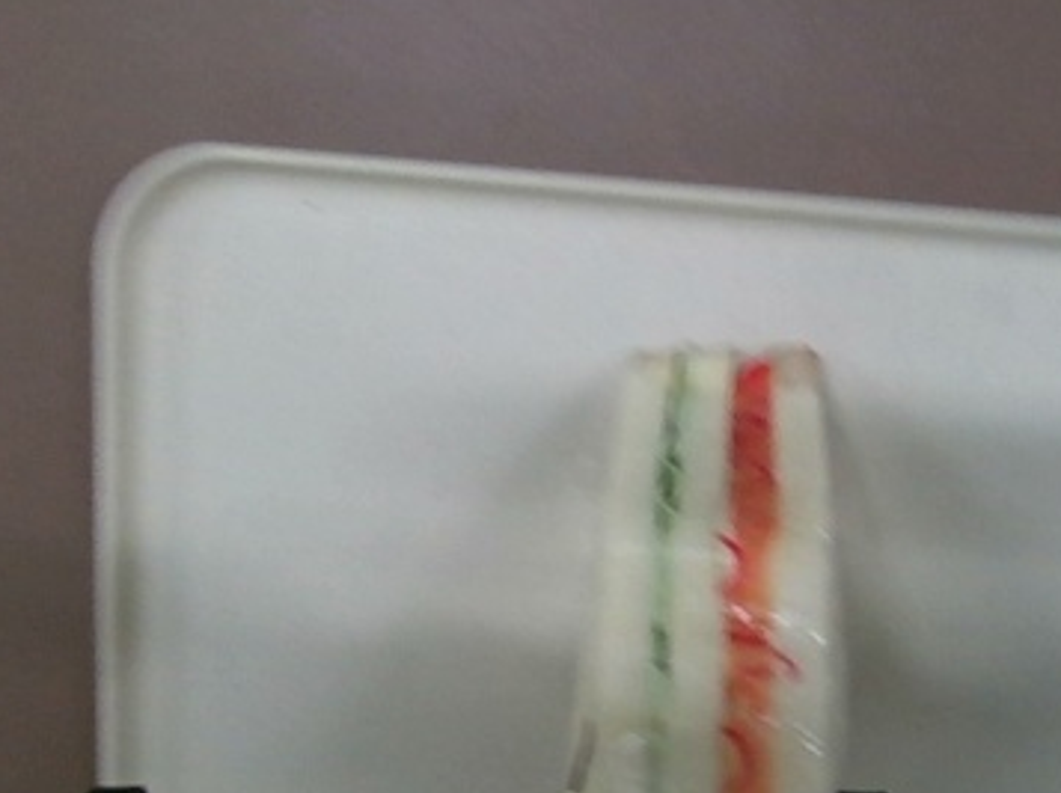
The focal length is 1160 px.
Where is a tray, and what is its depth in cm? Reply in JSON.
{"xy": [340, 601], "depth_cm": 32.2}
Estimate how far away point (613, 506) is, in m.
0.264
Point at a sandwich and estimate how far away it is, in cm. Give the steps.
Pixel: (705, 660)
Opposite edges: (581, 658), (843, 671)
Size in pixels = √((843 − 581)² + (671 − 658)²) = 262 px
Actual size ≈ 5.6 cm
Distance = focal length × actual size ÷ size in pixels = 1160 × 5.6 ÷ 262 = 24.8 cm
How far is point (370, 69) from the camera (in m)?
0.292
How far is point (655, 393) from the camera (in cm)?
28.6
